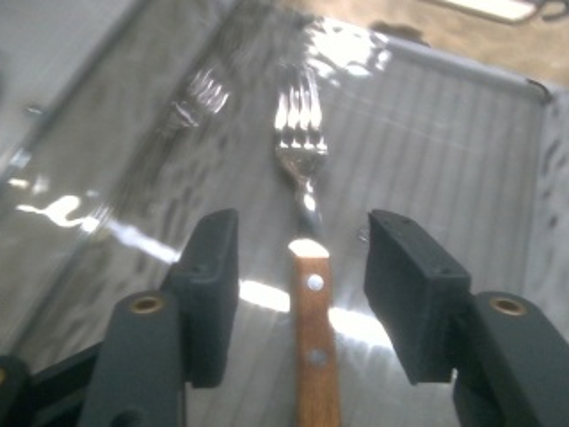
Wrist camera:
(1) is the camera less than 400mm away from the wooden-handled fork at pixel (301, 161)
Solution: yes
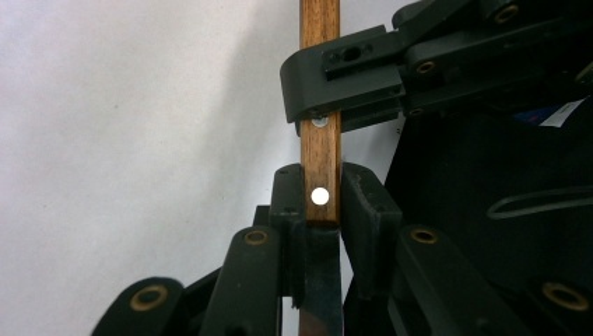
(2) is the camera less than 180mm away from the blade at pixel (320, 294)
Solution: yes
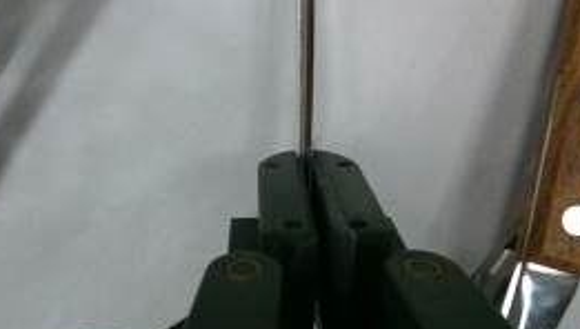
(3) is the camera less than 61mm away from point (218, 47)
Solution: no
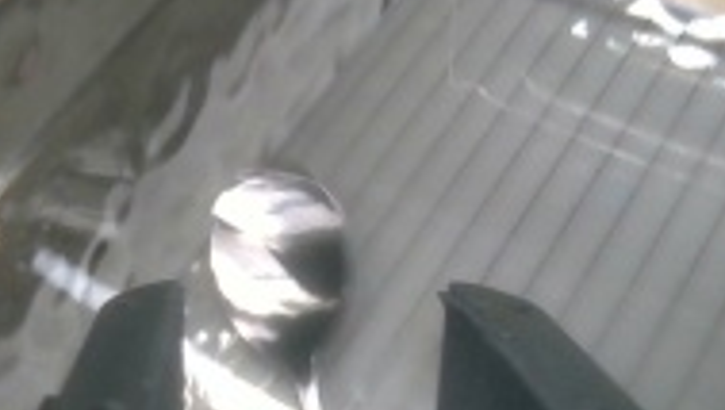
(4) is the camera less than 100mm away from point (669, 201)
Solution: no
